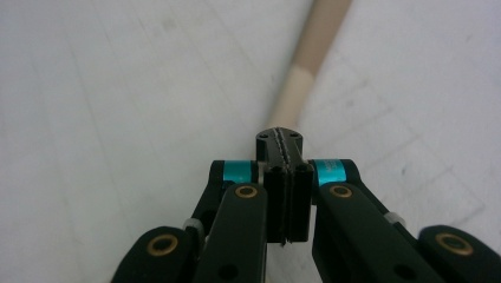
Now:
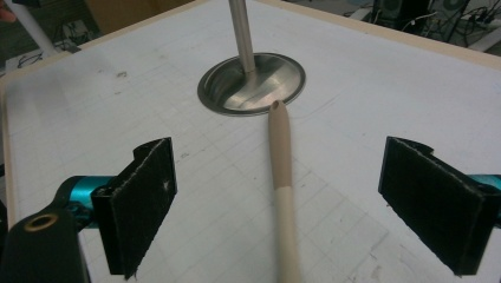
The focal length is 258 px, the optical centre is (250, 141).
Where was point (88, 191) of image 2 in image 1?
on the gripper
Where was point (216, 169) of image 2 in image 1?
[215, 53]
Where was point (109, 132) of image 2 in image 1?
out of view
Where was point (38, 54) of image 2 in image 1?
out of view
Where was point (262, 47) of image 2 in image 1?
out of view
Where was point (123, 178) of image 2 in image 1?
on the gripper
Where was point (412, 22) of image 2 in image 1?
out of view
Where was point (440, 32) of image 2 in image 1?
out of view
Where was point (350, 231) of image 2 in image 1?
[415, 192]
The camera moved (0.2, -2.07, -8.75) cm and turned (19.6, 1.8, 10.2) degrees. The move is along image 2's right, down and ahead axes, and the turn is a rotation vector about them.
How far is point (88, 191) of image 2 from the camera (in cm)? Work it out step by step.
In image 1: it moves with the camera, so can't triangulate
Depth ≈ 7.0 cm
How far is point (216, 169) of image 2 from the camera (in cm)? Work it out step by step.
In image 1: (215, 53)
Lens distortion: small
Corrected for the turn = (215, 53) rotated by (-19.6, -1.8, -10.2) degrees = (202, 152)
Parallax in y = 152 − 169 = -17 px
Pixels from centre = 152 − 141 = 11 px
Depth = (focal length × move down − pixels from centre × move ahead) ÷ parallax = (258 × (-2.07) − 11 × (-8.75)) ÷ (-17) = (-534.06 − (-96.25)) ÷ (-17) = -437.81 ÷ (-17) = 25.8 cm
